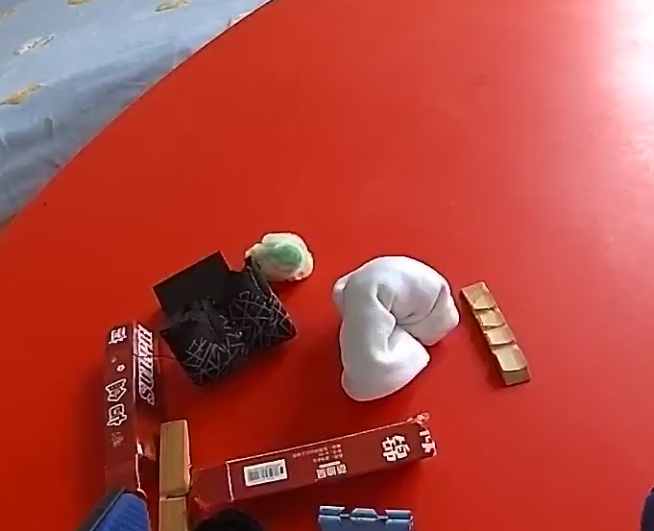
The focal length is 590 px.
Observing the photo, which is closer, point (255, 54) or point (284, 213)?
point (284, 213)

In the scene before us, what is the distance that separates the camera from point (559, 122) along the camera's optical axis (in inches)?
15.13

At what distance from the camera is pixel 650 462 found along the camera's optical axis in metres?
0.199

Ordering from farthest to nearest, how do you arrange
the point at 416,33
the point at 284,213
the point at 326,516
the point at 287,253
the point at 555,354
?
the point at 416,33 > the point at 284,213 > the point at 287,253 > the point at 555,354 > the point at 326,516

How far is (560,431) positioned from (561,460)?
0.045 ft

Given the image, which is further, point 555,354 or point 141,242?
point 141,242

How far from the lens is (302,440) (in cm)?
23.4

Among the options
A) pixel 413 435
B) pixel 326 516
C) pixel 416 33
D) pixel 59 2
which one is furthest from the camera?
pixel 59 2

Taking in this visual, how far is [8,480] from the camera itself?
9.34 inches

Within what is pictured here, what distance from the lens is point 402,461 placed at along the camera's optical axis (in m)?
0.206

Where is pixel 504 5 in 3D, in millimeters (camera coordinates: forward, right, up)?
(568, 181, 282)

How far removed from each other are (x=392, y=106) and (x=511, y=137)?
0.095 metres

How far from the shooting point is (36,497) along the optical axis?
9.00 inches

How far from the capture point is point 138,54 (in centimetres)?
72.1

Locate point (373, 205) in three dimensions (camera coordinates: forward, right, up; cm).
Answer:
(34.0, 2.6, 3.5)

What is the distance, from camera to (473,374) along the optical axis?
245 mm

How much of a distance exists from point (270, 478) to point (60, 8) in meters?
1.310

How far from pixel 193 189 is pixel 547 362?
248mm

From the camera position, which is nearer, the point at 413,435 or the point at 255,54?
the point at 413,435

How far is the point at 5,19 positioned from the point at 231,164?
123.7 cm

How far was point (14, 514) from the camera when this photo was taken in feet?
0.734

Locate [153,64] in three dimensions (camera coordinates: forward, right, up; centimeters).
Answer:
(71.2, -22.7, 26.0)

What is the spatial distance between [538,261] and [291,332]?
129 mm
